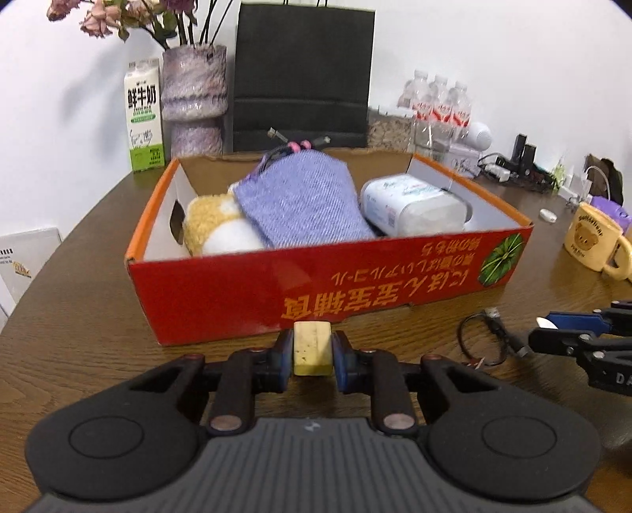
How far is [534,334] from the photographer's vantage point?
15.9cm

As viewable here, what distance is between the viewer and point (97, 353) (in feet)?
0.541

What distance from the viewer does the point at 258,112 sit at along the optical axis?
1.590 feet

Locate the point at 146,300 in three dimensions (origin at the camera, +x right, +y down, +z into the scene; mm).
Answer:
(-96, 21, 150)

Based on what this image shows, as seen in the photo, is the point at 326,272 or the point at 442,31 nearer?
the point at 326,272

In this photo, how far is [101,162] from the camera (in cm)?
55.8

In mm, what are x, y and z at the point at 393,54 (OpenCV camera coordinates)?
(184, -485, 539)

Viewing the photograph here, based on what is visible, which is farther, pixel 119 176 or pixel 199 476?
pixel 119 176

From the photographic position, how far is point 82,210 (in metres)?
0.612

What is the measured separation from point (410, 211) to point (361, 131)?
0.379 metres

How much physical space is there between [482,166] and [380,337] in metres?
0.669

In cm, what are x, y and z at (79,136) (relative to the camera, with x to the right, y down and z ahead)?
(-57.9, -31.5, 50.4)

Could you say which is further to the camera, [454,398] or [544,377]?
[544,377]

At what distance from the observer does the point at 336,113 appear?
508 mm

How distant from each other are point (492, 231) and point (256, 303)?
182 millimetres

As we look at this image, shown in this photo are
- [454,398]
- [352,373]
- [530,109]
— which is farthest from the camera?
[530,109]

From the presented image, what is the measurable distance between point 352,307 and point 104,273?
0.239 m

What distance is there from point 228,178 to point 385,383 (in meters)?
0.326

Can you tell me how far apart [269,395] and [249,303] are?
57 mm

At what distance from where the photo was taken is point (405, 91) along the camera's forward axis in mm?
586

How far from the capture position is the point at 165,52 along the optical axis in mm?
384

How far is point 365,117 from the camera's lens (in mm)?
516

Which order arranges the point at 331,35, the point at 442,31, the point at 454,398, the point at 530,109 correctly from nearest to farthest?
the point at 454,398 → the point at 331,35 → the point at 442,31 → the point at 530,109
